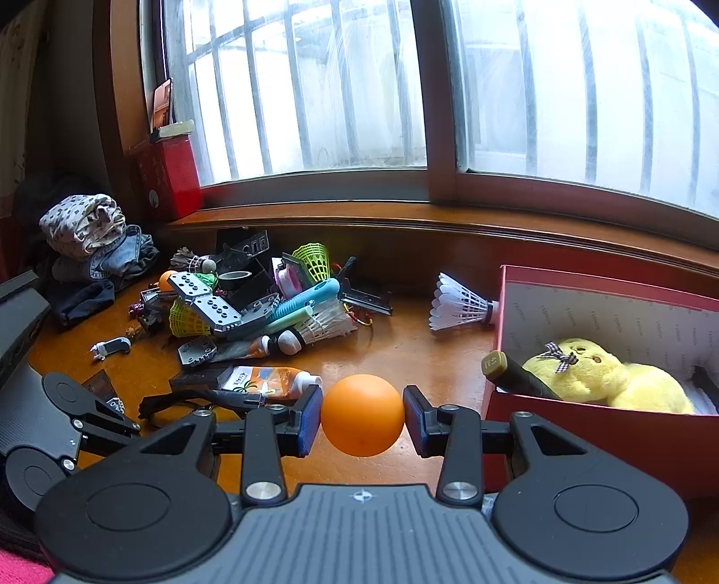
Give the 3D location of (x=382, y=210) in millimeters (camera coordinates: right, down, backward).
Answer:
(27, -150, -471)

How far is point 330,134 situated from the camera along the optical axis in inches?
25.31

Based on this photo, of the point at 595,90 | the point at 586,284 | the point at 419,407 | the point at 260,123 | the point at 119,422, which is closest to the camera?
the point at 419,407

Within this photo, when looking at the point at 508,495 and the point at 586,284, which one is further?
the point at 586,284

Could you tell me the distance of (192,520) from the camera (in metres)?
0.044

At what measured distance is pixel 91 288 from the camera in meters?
0.525

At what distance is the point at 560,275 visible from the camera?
0.879 feet

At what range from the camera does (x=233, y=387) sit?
12.56 inches

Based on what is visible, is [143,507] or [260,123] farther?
[260,123]

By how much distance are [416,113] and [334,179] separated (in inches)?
8.19

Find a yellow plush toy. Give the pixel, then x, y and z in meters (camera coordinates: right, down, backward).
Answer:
[598, 378], at (0.187, 0.051, -0.217)

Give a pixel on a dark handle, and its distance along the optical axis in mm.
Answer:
[517, 373], 155 mm

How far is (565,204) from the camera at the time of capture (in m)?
0.400

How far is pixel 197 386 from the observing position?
12.12 inches

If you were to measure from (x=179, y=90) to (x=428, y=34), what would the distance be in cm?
71.0

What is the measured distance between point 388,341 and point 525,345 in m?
0.150

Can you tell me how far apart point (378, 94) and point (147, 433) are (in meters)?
0.669

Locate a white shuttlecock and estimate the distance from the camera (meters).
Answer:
(463, 306), 0.354 meters

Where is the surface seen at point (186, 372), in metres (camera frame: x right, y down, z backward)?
(-0.208, 0.068, -0.348)

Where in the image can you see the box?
(599, 428)

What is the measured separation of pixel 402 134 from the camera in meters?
0.585
